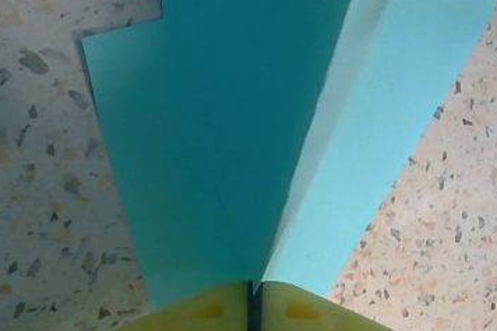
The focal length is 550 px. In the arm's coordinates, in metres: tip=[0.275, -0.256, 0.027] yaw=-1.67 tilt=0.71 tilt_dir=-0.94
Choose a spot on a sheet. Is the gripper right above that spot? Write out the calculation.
Sheet: pixel (249, 42)
Going straight down, the gripper lands at: (211, 284)
Gap right in the picture ≈ 0.008 m
Gap up in the picture ≈ 0.048 m
Picture right, in the arm's axes = (cos(yaw), sin(yaw)) = (cos(-1.67), sin(-1.67)) = (-0.099, -0.995)
Picture up, in the arm's axes = (-sin(yaw), cos(yaw)) = (0.995, -0.099)
Move = gap right × picture right + gap up × picture up = 0.008 × (-0.099, -0.995) + 0.048 × (0.995, -0.099) = (0.047, -0.013) m
Target = tip + move = (0.275, -0.256) + (0.047, -0.013) = (0.322, -0.269) m
Length of the move = √(0.047² + (-0.013)²) = 0.049 m
Lined up (within 0.02 m)? 0.049 ≥ 0.02, so no
